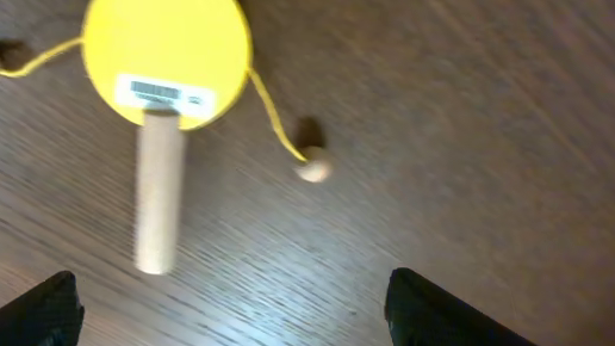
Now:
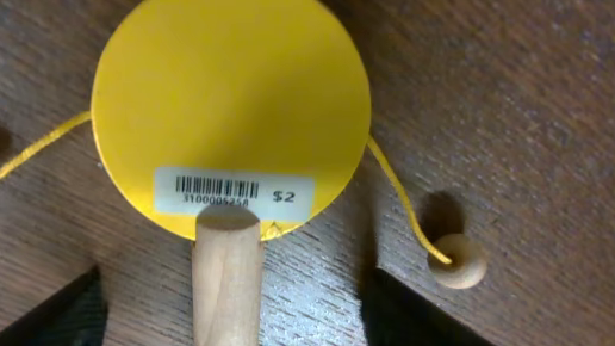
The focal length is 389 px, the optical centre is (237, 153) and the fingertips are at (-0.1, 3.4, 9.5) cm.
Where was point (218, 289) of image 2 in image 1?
[153, 157]
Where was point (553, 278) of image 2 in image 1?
[385, 189]
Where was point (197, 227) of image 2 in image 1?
[142, 115]
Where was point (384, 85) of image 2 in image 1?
[266, 38]
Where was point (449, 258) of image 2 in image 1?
[306, 158]
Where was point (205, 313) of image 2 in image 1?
[144, 173]
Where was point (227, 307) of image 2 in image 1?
[157, 170]
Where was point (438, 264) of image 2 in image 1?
[297, 162]
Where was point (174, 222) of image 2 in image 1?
[129, 111]
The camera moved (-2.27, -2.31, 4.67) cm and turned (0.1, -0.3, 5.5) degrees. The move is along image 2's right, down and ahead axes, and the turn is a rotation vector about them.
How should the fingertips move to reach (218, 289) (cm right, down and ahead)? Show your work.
In image 1: (153, 157)
Lens distortion: small
Without the rotation = (153, 157) rotated by (-0.1, 0.3, -5.5) degrees = (156, 166)
Disparity in y = 166 - 289 = -123 px
Pixels from centre = 166 - 153 = 13 px
Depth = (focal length × move down - pixels from centre × move ahead) / disparity = (389 × (-2.31) - 13 × 4.67) / (-123) = (-898.59 - 60.71) / (-123) = -959.3 / (-123) = 7.8 cm
Right of the camera = (x - centre x) × depth / focal length = (218 - 237) × 7.8 / 389 = -0.4 cm
Down from the camera = (y - centre y) × depth / focal length = (289 - 153) × 7.8 / 389 = 2.7 cm
Offset = (right, down, depth) - fingertips = (-0.4, 2.7, 7.8) - (-0.1, 3.4, 9.5) = (-0.3, -0.7, -1.7) cm
Between the fingers? maybe
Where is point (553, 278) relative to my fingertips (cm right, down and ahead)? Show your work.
In image 1: (385, 189)
Lens distortion: small
Without the rotation = (385, 189) rotated by (-0.1, 0.3, -5.5) degrees = (390, 175)
Disparity in x = 390 - 553 = -163 px
Pixels from centre = 390 - 237 = 153 px
Depth = (focal length × move right - pixels from centre × move ahead) / disparity = (389 × (-2.27) - 153 × 4.67) / (-163) = (-883.03 - 714.51) / (-163) = -1597.54 / (-163) = 9.8 cm
Right of the camera = (x - centre x) × depth / focal length = (553 - 237) × 9.8 / 389 = 8.0 cm
Down from the camera = (y - centre y) × depth / focal length = (278 - 153) × 9.8 / 389 = 3.1 cm
Offset = (right, down, depth) - fingertips = (8.0, 3.1, 9.8) - (-0.1, 3.4, 9.5) = (8.1, -0.3, 0.3) cm
Between the fingers? no
